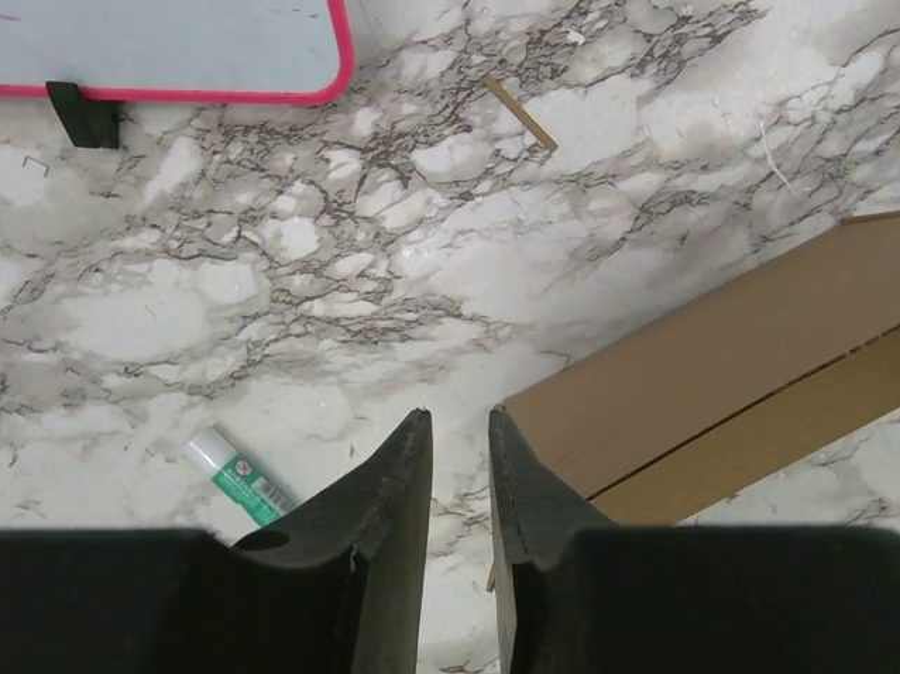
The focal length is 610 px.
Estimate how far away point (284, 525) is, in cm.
8.1
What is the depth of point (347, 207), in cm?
31.4
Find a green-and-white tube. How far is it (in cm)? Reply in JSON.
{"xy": [239, 473], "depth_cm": 32.0}
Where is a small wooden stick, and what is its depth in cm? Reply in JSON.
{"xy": [521, 114], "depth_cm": 30.4}
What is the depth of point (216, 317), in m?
0.325
